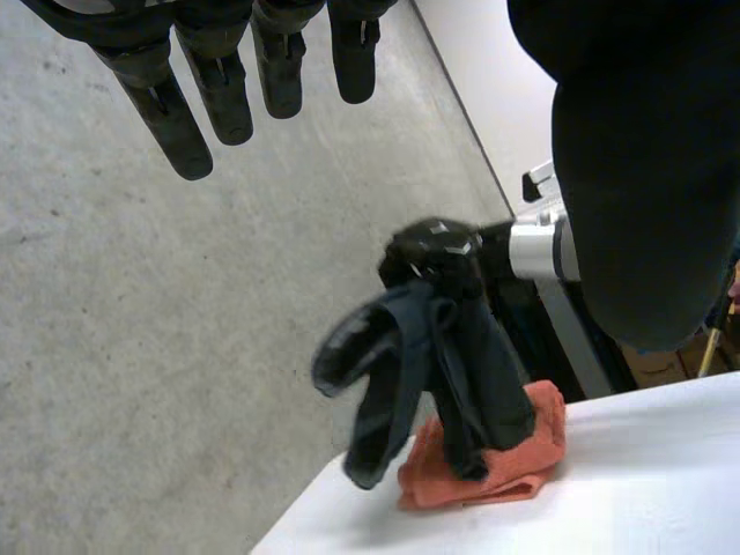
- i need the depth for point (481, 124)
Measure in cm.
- 248.6 cm
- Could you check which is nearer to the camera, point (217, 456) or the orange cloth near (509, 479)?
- The orange cloth near (509, 479)
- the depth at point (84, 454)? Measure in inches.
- 22.9 in
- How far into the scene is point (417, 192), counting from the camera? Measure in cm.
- 170.2 cm
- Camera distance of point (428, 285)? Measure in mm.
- 467 mm
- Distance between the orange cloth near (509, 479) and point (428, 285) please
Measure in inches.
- 10.0 in
